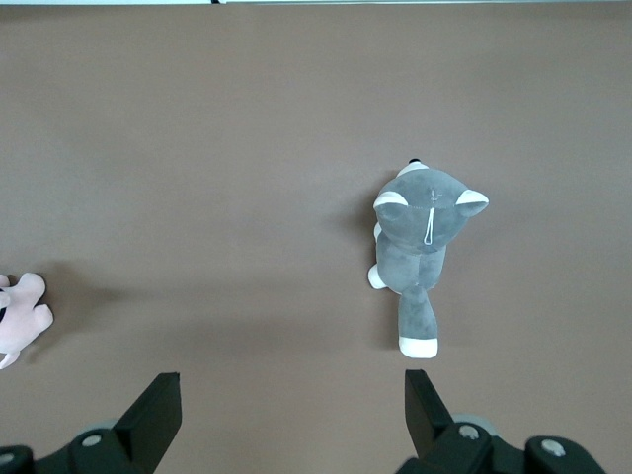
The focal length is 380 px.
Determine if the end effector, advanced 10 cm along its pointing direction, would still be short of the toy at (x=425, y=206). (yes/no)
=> yes
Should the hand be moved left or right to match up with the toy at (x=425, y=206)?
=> Pretty sure it's right.
